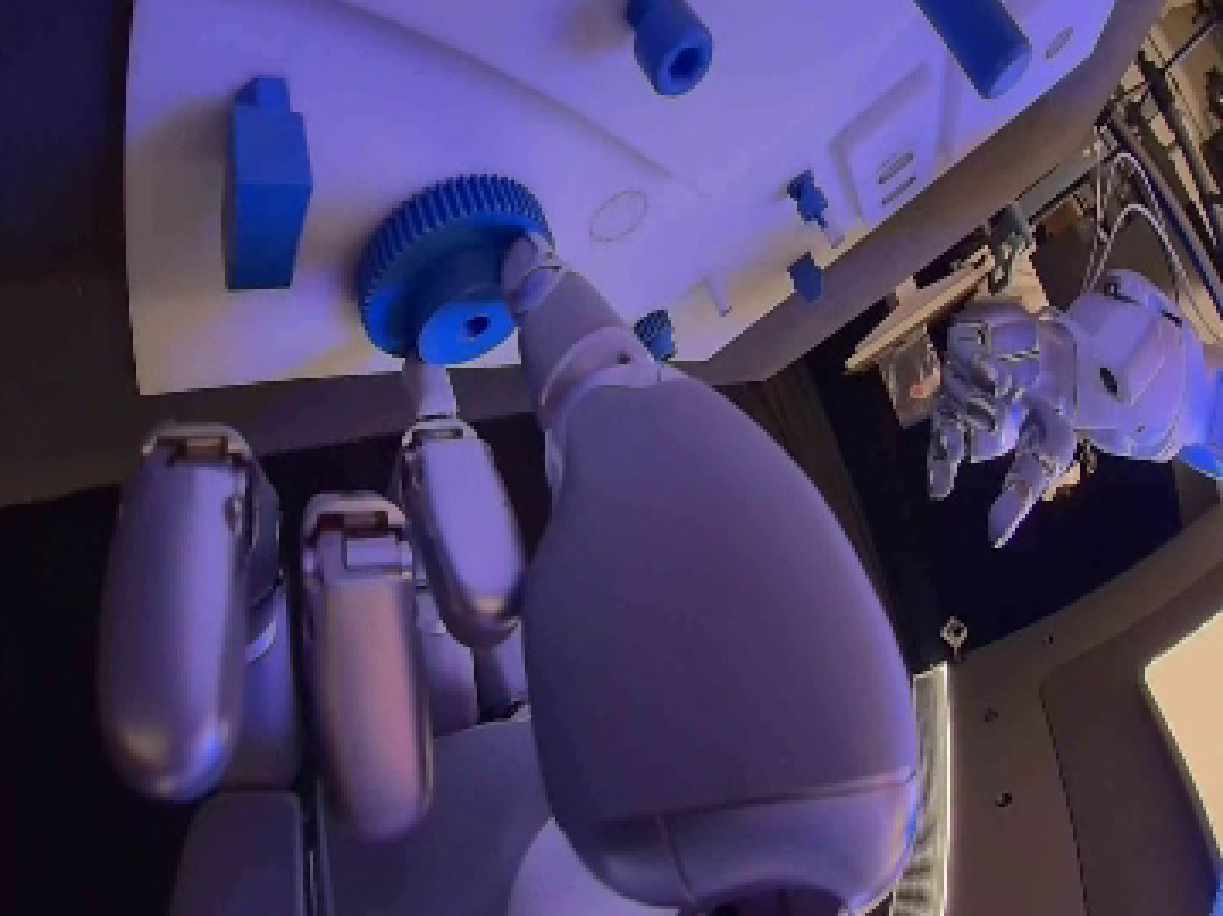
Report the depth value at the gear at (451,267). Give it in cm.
11.5 centimetres
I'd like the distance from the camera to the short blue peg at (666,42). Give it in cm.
6.5 centimetres
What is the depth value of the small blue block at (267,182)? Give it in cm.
5.6 centimetres
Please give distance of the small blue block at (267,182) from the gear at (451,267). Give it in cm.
6.2 centimetres
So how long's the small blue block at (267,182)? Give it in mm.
31 millimetres
